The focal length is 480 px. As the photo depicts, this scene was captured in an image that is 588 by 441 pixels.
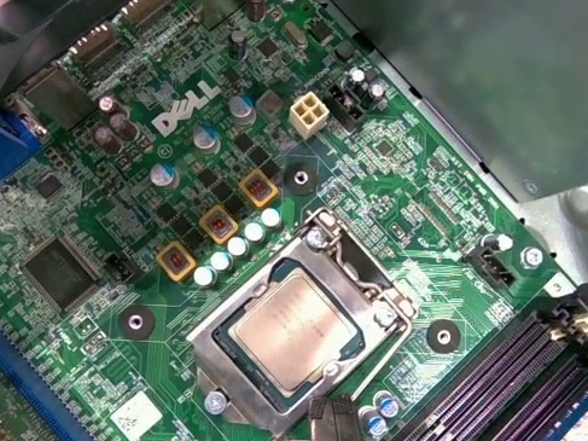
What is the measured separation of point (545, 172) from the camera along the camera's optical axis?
0.158m

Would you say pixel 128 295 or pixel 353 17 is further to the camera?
pixel 353 17

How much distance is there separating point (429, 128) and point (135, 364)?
5.22 inches

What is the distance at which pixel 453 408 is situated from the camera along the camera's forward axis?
15.8cm

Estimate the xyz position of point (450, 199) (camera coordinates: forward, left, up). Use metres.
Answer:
(0.173, -0.057, 0.007)

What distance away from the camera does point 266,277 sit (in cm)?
16.1

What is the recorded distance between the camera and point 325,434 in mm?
127

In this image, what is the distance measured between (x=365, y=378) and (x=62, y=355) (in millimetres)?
102

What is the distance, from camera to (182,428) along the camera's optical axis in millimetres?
157

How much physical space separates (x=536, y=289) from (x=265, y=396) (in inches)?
4.10

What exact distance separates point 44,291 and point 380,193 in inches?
4.75

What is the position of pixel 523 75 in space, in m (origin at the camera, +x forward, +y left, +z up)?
(0.134, -0.065, 0.041)

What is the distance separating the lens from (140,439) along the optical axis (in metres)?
0.156

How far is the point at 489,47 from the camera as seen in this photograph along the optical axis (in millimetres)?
138

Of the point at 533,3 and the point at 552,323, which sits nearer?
the point at 533,3

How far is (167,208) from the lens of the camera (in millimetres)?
167

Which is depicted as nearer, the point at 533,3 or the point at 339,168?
the point at 533,3
